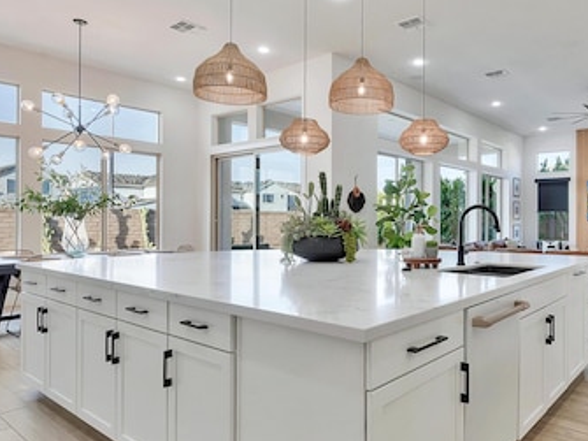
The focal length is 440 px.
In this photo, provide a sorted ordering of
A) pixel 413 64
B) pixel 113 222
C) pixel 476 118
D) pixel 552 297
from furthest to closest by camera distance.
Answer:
1. pixel 476 118
2. pixel 113 222
3. pixel 413 64
4. pixel 552 297

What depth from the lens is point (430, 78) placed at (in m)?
6.65

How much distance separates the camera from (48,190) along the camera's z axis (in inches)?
259

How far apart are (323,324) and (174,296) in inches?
29.4

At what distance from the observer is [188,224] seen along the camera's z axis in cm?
801

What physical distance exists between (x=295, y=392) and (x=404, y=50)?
518cm

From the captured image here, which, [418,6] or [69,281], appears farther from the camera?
[418,6]

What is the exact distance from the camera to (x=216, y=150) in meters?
7.75

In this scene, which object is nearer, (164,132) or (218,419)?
(218,419)

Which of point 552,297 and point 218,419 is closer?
point 218,419

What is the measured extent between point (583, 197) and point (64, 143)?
421 inches

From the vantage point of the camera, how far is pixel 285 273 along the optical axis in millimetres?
2314

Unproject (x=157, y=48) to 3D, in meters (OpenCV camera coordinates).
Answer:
(-1.66, -2.19, 6.03)

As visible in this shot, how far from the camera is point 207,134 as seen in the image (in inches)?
312

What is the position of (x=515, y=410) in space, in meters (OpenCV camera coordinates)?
(1.02, 0.87, 1.89)

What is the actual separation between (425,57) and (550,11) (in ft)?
5.88

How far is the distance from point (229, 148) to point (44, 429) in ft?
17.6

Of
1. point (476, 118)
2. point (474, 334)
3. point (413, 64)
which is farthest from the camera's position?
point (476, 118)

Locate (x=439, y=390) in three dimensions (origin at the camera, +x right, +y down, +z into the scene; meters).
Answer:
(0.49, 0.57, 1.42)

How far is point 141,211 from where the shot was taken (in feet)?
25.0

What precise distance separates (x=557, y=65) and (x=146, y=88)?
625 cm

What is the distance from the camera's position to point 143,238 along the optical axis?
764 centimetres

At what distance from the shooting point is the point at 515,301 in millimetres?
1802
